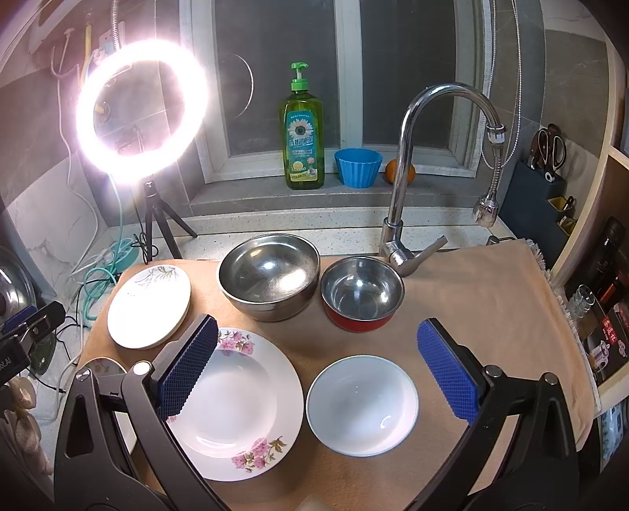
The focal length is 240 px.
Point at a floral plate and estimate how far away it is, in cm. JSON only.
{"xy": [239, 421], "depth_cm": 22.0}
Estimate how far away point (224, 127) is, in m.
0.534
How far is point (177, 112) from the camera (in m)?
0.386
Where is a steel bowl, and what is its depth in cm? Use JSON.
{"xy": [269, 277], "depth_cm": 36.5}
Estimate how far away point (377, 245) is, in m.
0.513
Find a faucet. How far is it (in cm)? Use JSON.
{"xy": [400, 258], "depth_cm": 37.6}
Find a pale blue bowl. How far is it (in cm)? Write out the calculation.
Position in the image: (359, 166)
Opposite edges: (337, 168), (379, 168)
Span in the image = 379 - 337 = 42 px
Actual span ~ 9.3 cm
Distance = focal length * actual span / span in the image = 240 * 9.3 / 42 = 53.1 cm
